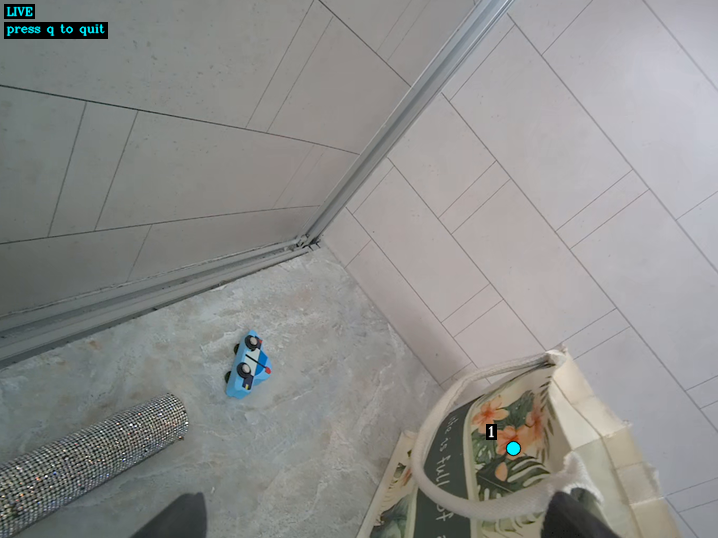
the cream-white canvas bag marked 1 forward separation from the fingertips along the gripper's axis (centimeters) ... 15
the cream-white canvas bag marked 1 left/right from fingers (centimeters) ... right: 12
